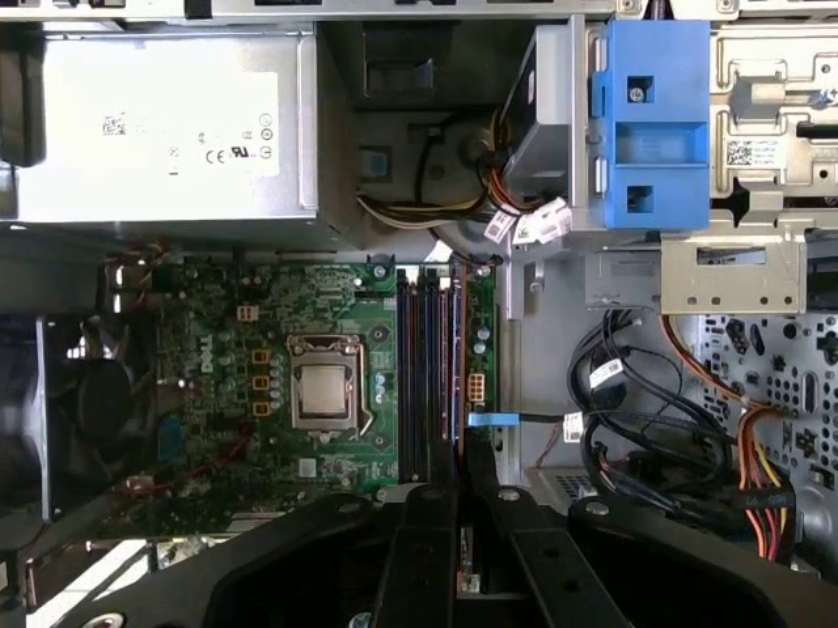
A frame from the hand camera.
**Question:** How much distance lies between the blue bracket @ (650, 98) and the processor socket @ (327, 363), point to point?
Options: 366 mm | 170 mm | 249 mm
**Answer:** 249 mm

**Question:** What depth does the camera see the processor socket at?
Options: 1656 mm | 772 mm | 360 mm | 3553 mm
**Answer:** 360 mm

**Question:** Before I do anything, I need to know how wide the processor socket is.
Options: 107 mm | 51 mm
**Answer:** 51 mm

